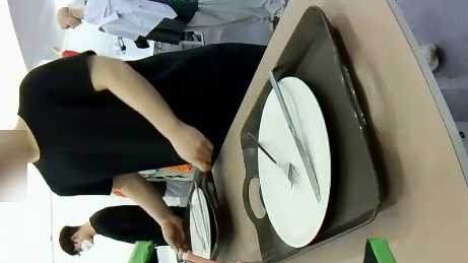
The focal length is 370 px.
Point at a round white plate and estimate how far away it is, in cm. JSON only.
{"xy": [295, 213], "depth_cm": 56.2}
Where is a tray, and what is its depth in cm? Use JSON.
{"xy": [314, 56], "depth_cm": 50.6}
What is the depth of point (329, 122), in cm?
48.2
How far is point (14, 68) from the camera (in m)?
3.65
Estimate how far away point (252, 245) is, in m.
0.81
